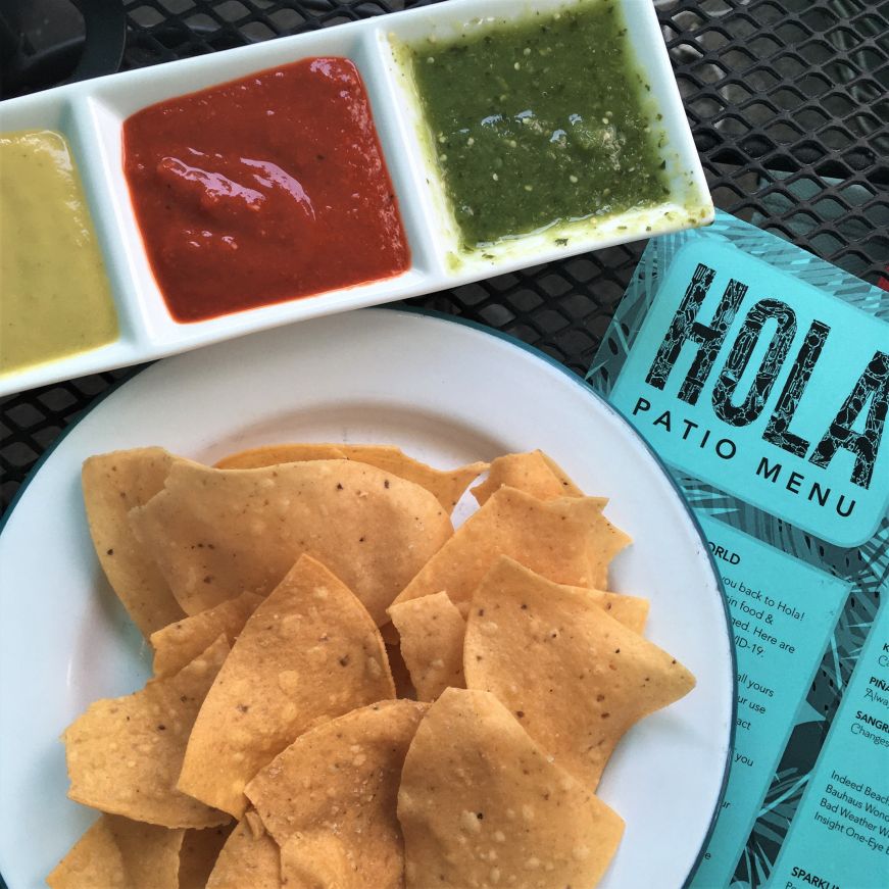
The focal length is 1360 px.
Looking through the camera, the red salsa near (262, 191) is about 422 millimeters away.
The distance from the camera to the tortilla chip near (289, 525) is 422 millimeters.
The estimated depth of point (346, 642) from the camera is 422 millimeters.
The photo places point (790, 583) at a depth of 468 millimeters.
